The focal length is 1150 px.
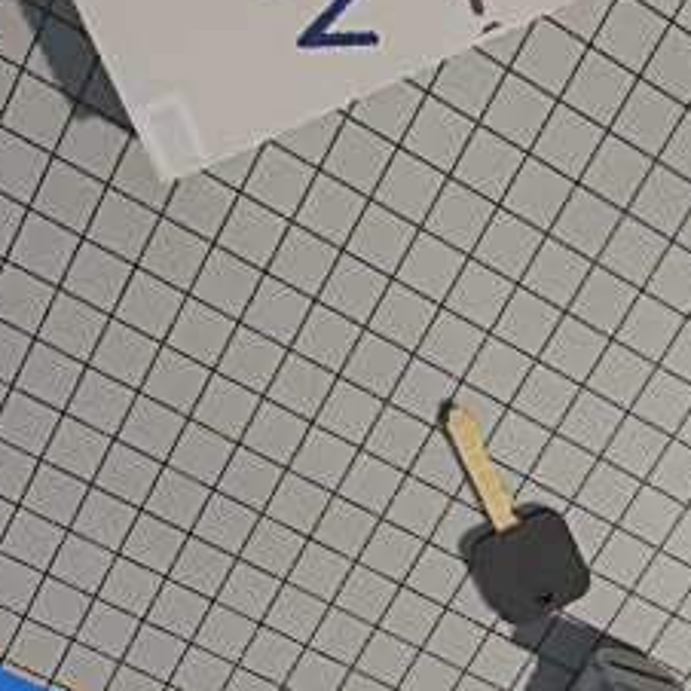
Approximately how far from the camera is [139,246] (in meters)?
0.23

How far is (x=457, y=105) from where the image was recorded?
0.23 m

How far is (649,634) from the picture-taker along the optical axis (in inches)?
9.65

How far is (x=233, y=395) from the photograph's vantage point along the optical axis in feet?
0.78

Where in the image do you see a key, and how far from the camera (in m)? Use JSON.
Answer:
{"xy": [518, 542], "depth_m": 0.238}
